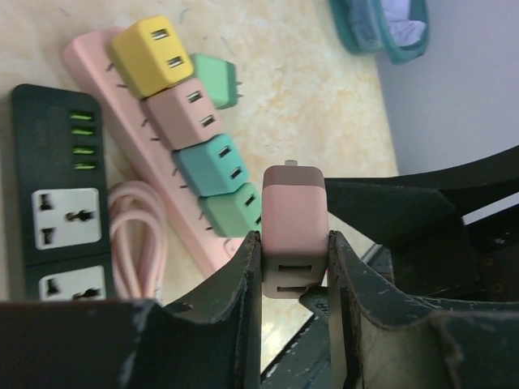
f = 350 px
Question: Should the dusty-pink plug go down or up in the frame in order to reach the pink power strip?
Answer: Up.

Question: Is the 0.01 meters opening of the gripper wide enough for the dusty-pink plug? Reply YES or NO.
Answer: NO.

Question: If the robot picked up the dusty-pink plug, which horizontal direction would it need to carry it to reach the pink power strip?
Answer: Left.

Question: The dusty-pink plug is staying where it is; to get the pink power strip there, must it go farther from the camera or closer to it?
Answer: Closer.

